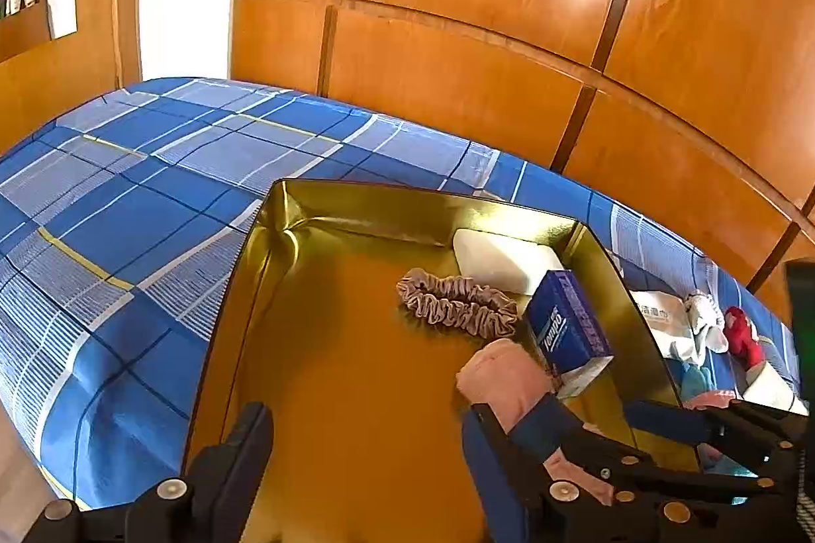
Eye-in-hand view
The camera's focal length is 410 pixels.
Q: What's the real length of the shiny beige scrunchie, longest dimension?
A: close to 8.7 centimetres
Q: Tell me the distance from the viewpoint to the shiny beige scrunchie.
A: About 27.7 centimetres.
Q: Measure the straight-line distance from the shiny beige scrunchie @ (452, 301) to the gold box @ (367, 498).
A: Close to 14.3 centimetres.
